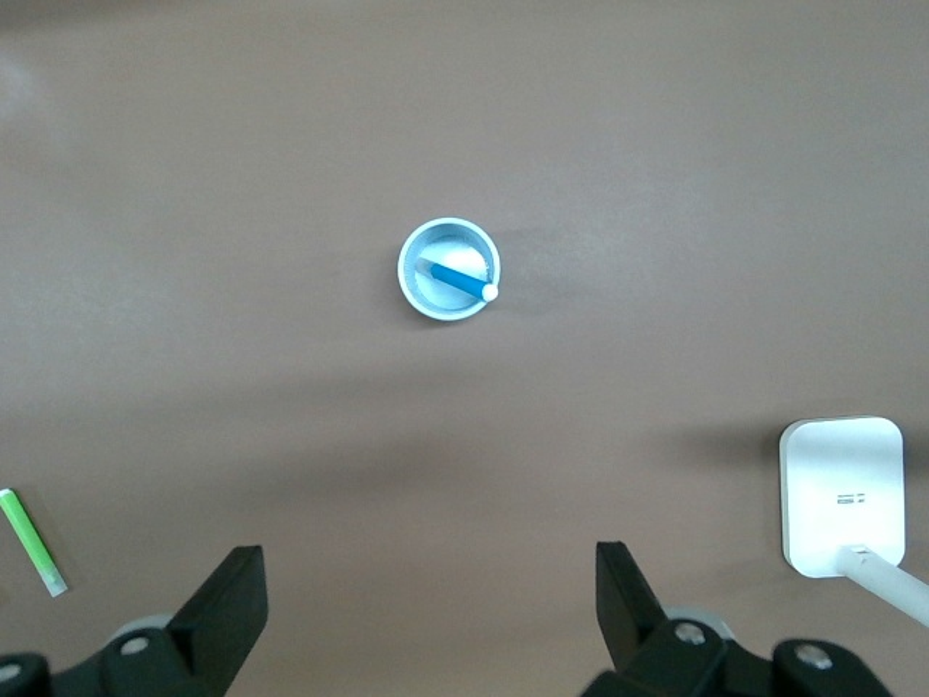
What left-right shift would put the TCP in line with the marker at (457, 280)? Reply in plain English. The lateral shift required before the jaws line up with the marker at (457, 280) is 0.2 inches right.
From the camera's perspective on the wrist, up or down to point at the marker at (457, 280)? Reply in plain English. In the wrist camera image, pointing straight at the marker at (457, 280) requires the gripper to move up.
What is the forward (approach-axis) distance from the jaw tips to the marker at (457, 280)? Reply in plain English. In the pointing direction, the distance still to close between the jaws and the marker at (457, 280) is 14.3 inches.
